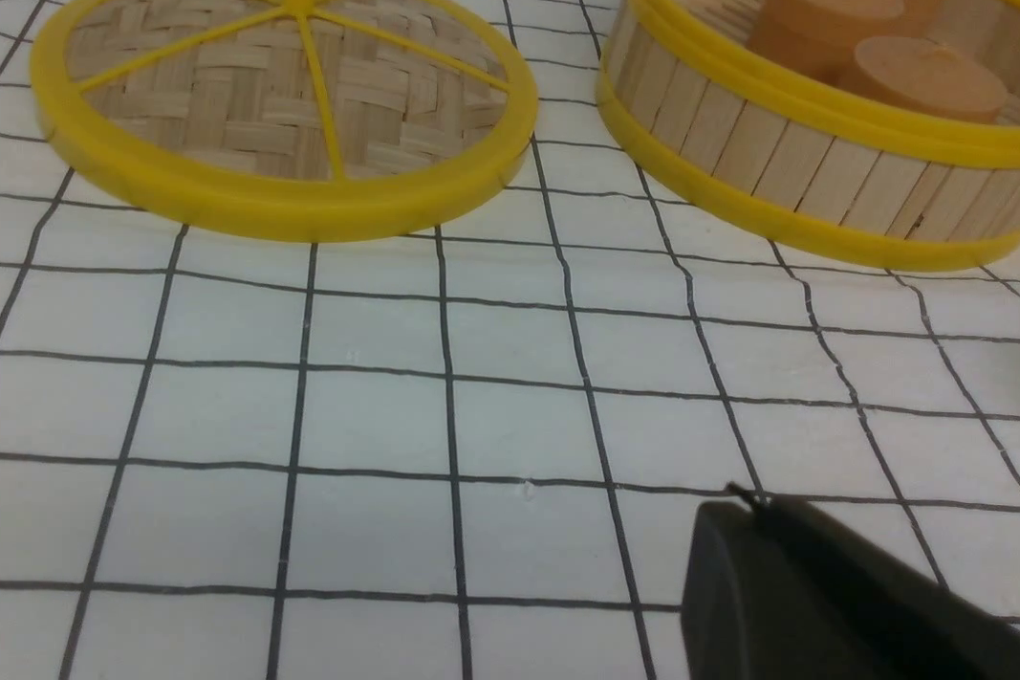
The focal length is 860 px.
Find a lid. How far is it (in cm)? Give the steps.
Position in the image: (285, 98)
Endpoints: (39, 117), (535, 117)
Size in pixels = 535 - 39 = 496 px
Actual size ≈ 21.4 cm
Distance from the camera = focal length × actual size / size in pixels = 860 × 21.4 / 496 = 37.1 cm
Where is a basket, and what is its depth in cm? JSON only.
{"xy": [758, 135], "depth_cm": 35.9}
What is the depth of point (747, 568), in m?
0.097
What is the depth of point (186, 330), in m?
0.298
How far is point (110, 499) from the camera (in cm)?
24.7
